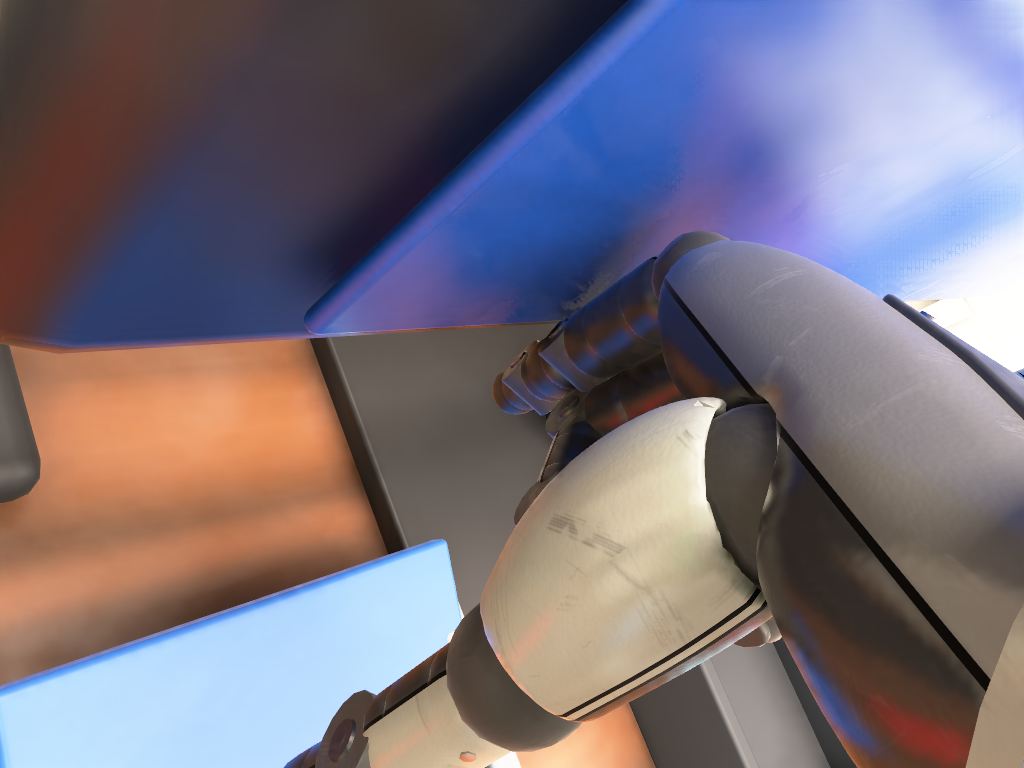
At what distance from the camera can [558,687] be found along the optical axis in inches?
3.36

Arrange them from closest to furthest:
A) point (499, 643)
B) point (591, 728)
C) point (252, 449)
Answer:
point (499, 643) < point (252, 449) < point (591, 728)

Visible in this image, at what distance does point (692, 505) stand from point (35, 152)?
7.1 cm

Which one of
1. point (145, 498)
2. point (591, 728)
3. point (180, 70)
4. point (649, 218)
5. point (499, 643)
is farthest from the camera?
point (591, 728)

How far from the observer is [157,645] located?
19.2 cm

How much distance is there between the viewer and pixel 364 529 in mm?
293

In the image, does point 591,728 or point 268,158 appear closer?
point 268,158

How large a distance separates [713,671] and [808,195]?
0.238 meters

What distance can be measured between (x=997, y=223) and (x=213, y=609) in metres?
0.273

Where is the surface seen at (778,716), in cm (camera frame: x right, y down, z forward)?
(13.6, 17.0, 40.2)

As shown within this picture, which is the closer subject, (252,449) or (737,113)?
(737,113)

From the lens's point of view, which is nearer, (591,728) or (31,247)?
(31,247)

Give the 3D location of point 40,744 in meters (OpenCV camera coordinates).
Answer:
(-0.102, 0.078, 0.171)

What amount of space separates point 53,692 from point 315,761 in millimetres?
97

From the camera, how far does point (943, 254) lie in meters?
0.263

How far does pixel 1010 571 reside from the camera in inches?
2.09

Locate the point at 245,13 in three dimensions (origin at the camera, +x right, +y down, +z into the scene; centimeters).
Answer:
(-2.1, -2.9, 6.3)

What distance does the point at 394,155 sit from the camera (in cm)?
8.8

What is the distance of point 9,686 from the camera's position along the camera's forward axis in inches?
6.68

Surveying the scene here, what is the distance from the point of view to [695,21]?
0.245 feet

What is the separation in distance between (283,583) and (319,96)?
0.218 m

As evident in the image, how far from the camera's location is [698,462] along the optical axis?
0.076m

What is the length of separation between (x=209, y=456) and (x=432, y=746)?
19.1 cm
